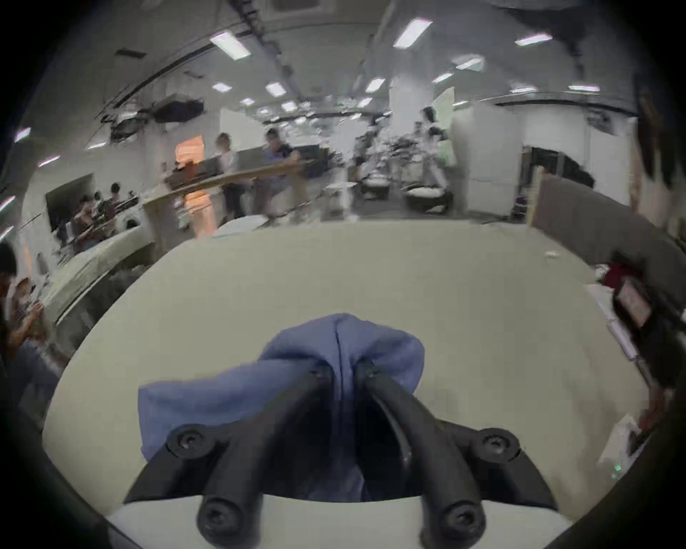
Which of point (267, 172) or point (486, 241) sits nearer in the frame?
point (486, 241)

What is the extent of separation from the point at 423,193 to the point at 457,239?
2.199 metres

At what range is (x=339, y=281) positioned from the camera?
19.15 inches

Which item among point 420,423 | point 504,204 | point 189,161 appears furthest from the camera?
point 189,161

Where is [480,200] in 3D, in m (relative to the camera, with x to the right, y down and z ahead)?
(2.097, -1.148, 2.549)

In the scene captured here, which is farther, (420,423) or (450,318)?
(450,318)

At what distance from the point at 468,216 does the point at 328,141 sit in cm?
649.1

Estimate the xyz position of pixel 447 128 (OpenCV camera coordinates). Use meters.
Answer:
(1.711, -2.420, 2.489)

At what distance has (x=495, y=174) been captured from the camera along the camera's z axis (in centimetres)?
227.2

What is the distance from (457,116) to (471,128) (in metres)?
0.576

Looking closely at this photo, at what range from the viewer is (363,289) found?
1.487ft

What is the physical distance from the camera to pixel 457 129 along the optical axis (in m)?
2.411

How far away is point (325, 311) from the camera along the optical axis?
397 millimetres

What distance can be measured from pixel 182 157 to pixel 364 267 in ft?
26.431

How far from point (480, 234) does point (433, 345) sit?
2.209 feet

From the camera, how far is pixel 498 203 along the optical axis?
249.9 cm

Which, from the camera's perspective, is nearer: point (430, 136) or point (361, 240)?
point (361, 240)

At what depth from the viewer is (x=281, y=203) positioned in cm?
240.8

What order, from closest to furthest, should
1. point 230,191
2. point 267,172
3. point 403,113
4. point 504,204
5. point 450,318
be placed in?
point 450,318 → point 267,172 → point 230,191 → point 504,204 → point 403,113

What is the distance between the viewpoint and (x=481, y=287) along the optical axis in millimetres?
433

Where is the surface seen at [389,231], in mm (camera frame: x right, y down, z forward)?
(178, -169, 761)

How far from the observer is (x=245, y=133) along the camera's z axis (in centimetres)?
580.8

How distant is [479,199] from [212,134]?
283.96 inches
